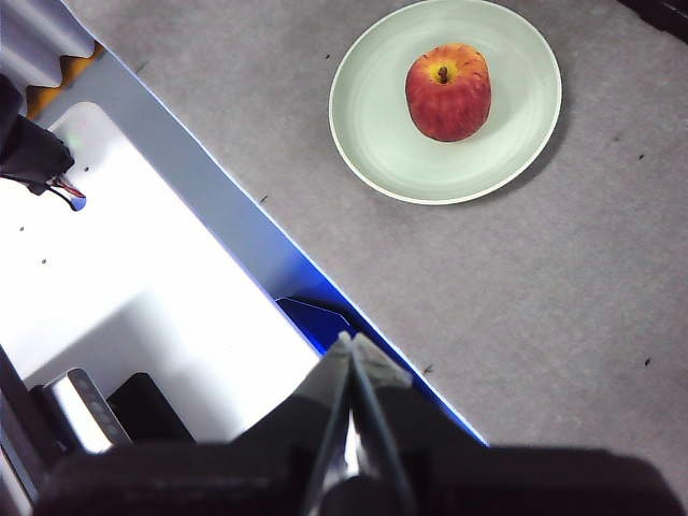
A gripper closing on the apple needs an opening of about 6.4 cm.
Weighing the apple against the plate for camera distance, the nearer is the apple.
